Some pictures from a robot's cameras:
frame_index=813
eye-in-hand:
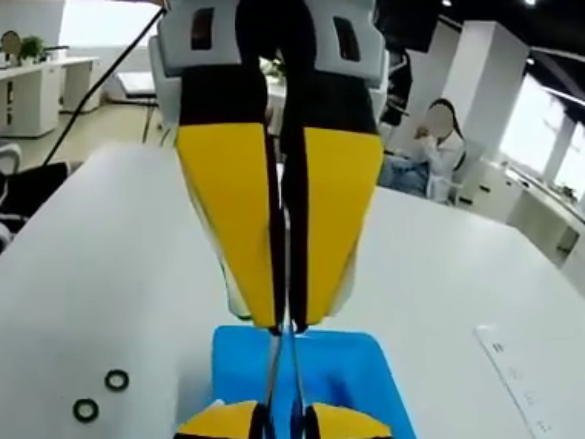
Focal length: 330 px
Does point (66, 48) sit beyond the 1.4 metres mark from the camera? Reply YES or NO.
YES
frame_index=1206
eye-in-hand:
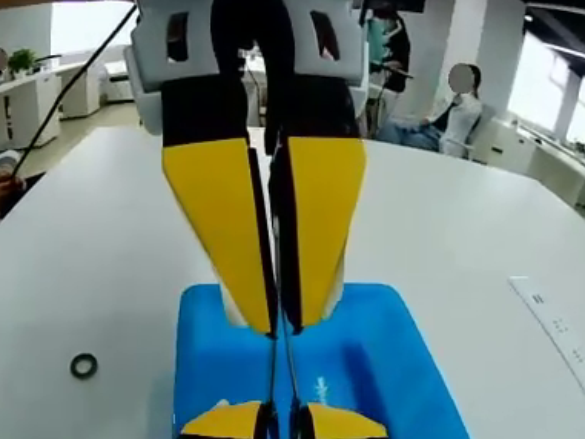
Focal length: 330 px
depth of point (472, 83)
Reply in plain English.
Around 1.822 metres.
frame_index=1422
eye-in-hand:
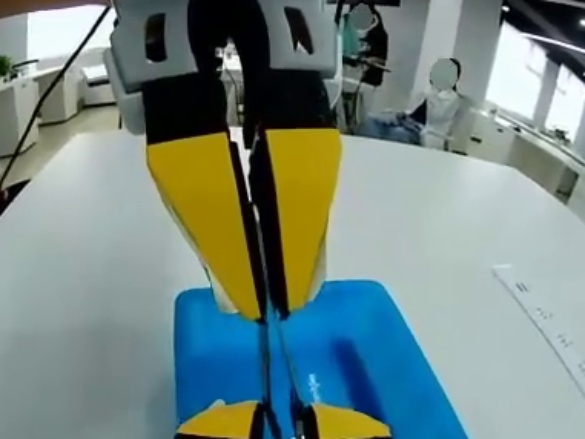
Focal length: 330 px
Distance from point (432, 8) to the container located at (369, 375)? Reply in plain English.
roughly 4.707 metres
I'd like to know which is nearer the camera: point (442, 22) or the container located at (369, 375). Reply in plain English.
the container located at (369, 375)
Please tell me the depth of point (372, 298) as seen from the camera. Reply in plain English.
Roughly 0.188 metres.
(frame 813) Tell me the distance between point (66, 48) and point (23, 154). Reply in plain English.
About 2.085 metres, straight-line.
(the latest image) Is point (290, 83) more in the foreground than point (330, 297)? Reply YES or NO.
YES
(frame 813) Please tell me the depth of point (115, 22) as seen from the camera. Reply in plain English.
Depth: 3.255 metres.
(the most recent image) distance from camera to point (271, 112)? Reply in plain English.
0.086 metres, roughly.
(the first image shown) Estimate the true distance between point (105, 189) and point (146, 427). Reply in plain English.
About 0.358 metres, straight-line.
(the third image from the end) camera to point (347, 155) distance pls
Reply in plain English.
Point (347, 155) sits about 0.080 metres away.
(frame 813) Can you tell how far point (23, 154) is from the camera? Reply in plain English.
Roughly 2.055 metres from the viewpoint.
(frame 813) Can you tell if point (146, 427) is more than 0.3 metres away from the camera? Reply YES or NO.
NO
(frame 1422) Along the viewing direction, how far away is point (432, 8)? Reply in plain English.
That's 3.369 metres.
